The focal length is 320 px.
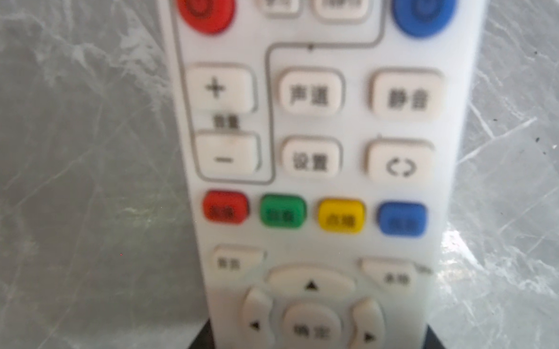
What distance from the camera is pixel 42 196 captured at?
4.64 inches

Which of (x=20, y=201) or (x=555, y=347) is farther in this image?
(x=555, y=347)

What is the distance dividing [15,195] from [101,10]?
0.210 feet

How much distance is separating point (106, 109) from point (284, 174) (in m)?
0.085

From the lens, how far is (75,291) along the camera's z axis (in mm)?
125

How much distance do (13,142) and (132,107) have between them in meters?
0.038

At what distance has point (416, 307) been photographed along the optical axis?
0.200ft

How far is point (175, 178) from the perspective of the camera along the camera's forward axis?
0.119m

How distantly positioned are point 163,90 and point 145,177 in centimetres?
2.9

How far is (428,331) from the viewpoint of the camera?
0.265 feet

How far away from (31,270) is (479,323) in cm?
17.4

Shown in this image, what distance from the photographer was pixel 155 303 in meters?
0.127

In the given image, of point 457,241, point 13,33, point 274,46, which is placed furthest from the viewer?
point 457,241

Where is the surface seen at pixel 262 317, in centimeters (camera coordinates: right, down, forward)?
(-0.3, 2.7, 6.8)

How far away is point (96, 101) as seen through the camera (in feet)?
0.370

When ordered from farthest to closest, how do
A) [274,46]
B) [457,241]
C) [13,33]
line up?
[457,241] → [13,33] → [274,46]

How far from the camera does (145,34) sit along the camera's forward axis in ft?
0.358

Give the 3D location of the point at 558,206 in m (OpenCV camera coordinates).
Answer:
(0.122, 0.013, 0.128)

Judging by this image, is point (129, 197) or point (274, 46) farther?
point (129, 197)

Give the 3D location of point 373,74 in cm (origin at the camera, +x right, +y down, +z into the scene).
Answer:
(1.4, -1.4, 4.5)

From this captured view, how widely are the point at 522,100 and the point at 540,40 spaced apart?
0.93 inches

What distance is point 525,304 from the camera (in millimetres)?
136

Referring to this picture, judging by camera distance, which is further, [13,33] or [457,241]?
[457,241]
